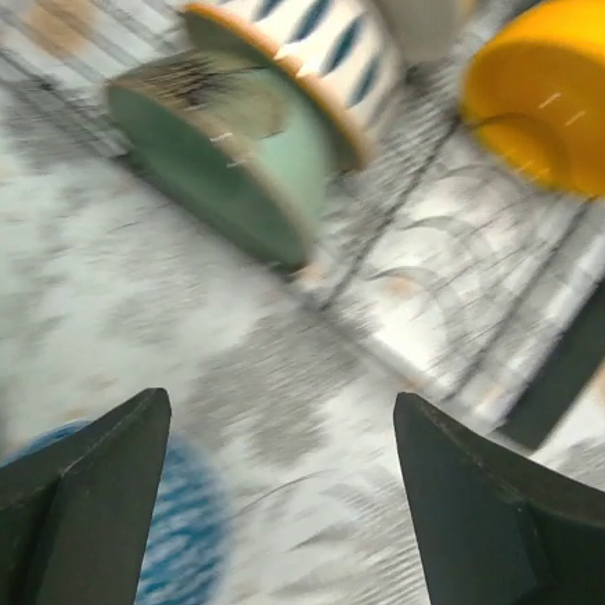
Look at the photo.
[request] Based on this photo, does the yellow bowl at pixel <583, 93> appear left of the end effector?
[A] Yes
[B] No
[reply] B
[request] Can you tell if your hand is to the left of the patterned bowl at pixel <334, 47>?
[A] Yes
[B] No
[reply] A
